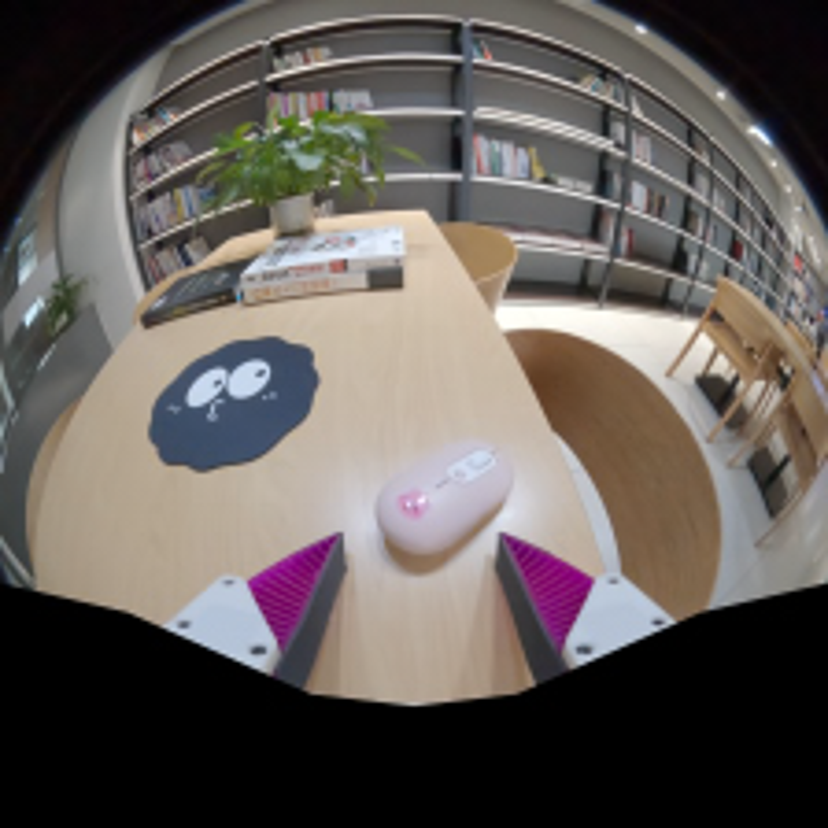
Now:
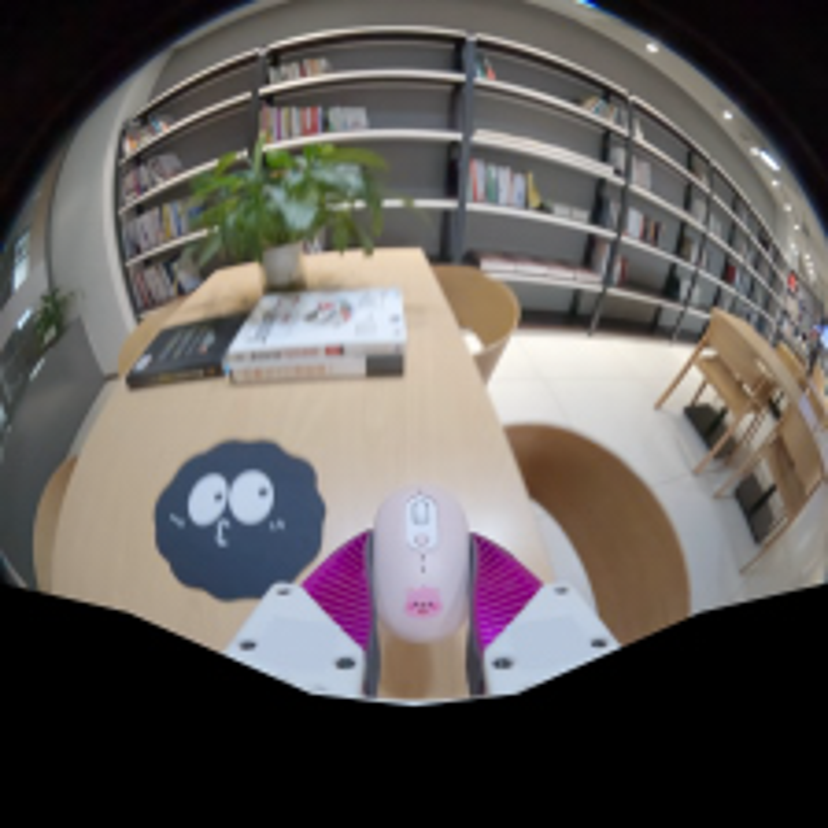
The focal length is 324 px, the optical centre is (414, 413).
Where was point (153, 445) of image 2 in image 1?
[162, 359]
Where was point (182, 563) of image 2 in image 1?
[170, 444]
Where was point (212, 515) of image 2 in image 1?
[208, 397]
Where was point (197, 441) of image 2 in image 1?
[204, 348]
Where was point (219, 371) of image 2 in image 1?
[231, 297]
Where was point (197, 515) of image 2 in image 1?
[194, 400]
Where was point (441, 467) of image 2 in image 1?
[436, 348]
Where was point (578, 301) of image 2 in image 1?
[587, 272]
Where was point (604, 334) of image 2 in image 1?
[614, 305]
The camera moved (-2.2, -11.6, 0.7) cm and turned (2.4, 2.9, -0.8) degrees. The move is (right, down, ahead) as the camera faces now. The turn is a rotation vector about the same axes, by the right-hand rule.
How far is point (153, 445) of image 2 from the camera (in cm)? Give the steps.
Same point in image 1: (162, 359)
Lens distortion: too large to triangulate
Depth by eye ≈ 34.5 cm
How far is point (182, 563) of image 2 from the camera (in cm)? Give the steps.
Same point in image 1: (170, 444)
Lens distortion: too large to triangulate
Depth by eye ≈ 23.7 cm
